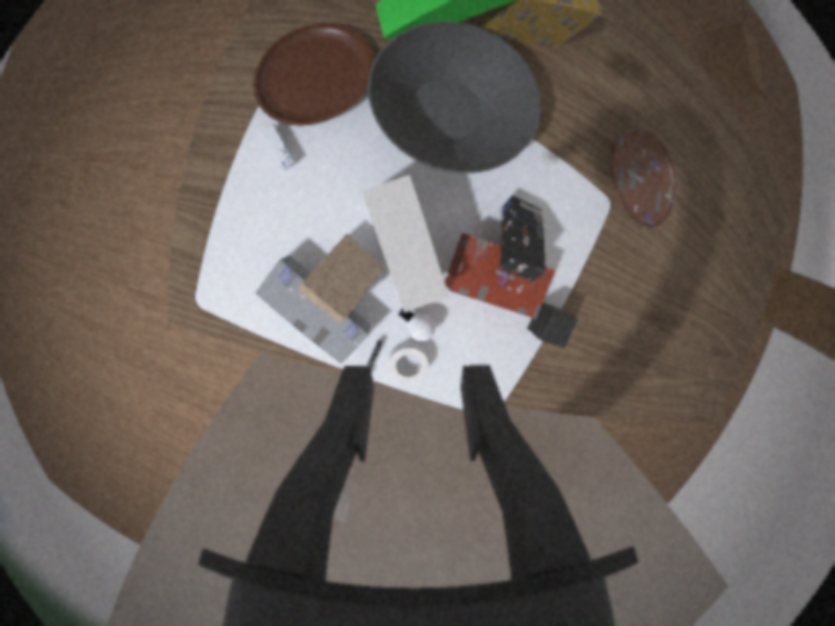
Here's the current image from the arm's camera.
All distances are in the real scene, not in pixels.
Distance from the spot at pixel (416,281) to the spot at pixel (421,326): 7.8 centimeters
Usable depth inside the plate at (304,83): 0.9 centimeters
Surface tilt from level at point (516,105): 52°
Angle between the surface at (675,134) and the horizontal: 0°
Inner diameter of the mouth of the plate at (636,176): 14.5 centimeters
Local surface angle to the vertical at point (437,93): 90°
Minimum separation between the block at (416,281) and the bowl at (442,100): 1.7 centimeters
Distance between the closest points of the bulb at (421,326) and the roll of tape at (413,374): 1.2 centimeters
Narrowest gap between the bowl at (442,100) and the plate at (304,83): 3.1 centimeters
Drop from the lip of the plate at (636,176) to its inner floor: 1.3 centimeters
